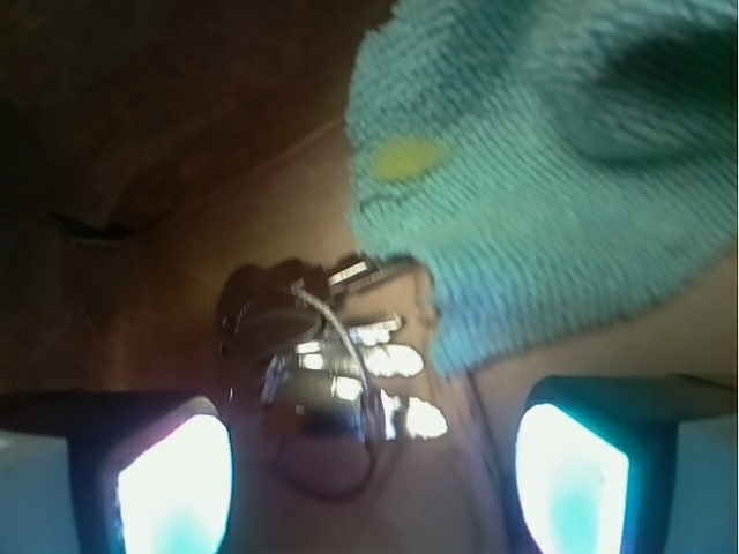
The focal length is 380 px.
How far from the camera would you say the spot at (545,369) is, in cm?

I'd say 7.5 cm.

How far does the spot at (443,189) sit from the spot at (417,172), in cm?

Roughly 0.7 cm.

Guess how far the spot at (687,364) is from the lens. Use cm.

Maybe 6.6 cm.

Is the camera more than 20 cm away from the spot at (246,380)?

no

